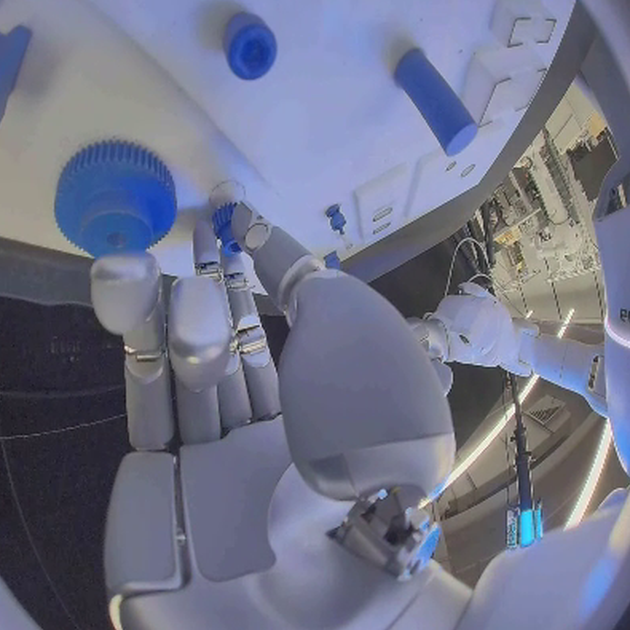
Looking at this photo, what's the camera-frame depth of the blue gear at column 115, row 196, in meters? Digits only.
0.058

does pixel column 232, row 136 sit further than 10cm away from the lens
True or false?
False.

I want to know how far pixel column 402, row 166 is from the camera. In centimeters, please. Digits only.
16.0

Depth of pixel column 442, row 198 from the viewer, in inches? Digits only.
10.3

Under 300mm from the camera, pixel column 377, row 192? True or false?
True.

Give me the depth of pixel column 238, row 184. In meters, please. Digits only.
0.110

